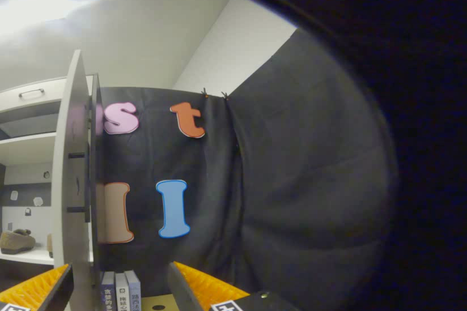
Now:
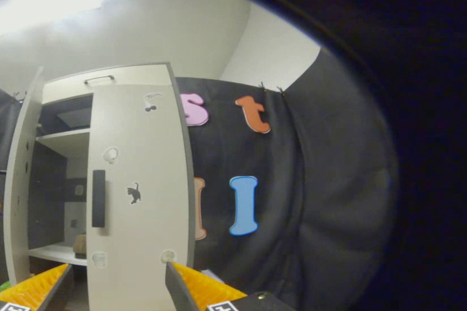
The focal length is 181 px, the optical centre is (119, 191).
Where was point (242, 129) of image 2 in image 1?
[174, 134]
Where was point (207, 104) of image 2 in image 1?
[139, 112]
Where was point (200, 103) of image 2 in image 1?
[133, 111]
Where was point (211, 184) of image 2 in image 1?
[136, 189]
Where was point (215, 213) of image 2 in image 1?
[142, 216]
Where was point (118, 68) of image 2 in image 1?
[50, 82]
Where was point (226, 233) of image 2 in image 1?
[155, 235]
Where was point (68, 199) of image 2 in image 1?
[5, 203]
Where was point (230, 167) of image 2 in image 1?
[157, 172]
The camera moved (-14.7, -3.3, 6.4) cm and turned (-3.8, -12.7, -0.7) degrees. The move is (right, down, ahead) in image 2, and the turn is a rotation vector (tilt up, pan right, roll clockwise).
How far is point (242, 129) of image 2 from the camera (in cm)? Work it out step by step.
Match in image 1: (174, 134)
Lens distortion: too large to triangulate
Depth ≈ 72.1 cm
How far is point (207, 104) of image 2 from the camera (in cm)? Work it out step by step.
Match in image 1: (139, 112)
Lens distortion: too large to triangulate
Depth ≈ 77.8 cm
